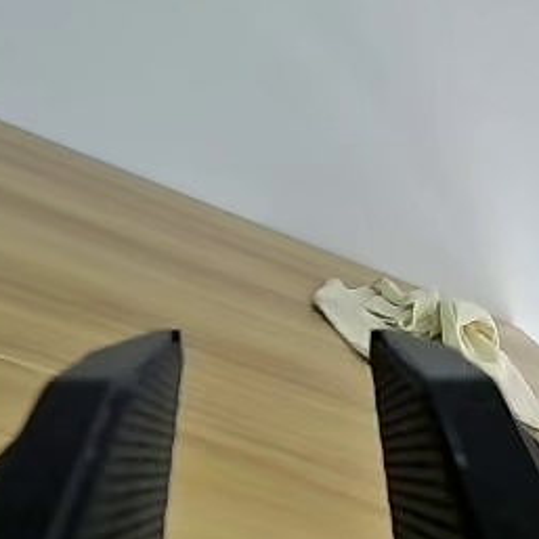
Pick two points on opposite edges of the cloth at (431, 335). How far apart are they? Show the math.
Real span ≈ 22.2 cm
Edge pixels: (321, 285), (523, 377)
Span in pixels = √((523 − 321)² + (377 − 285)²) = 222 px
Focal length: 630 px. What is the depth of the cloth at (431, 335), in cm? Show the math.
Depth = focal length × real span ÷ span in pixels = 630 × 22.2 ÷ 222 = 63.0 cm
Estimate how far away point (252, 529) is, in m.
0.282
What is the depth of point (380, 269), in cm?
78.6
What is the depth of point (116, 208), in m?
0.594
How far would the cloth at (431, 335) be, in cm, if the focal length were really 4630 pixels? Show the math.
Depth = focal length × real span ÷ span in pixels = 4630 × 22.2 ÷ 222 = 463.0 cm
